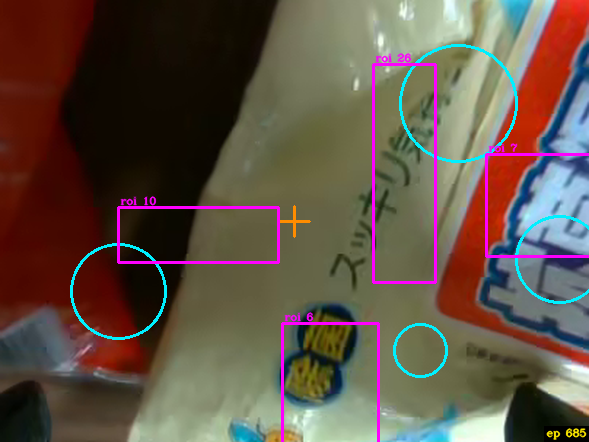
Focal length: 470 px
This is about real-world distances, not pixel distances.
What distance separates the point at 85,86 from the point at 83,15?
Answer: 14 millimeters
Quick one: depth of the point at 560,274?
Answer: 94 millimeters
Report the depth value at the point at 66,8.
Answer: 93 millimeters
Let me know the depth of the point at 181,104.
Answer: 103 millimeters
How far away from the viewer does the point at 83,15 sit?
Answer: 94 millimeters
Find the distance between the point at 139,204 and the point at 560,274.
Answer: 89 millimeters
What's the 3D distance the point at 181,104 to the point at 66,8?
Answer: 29 millimeters
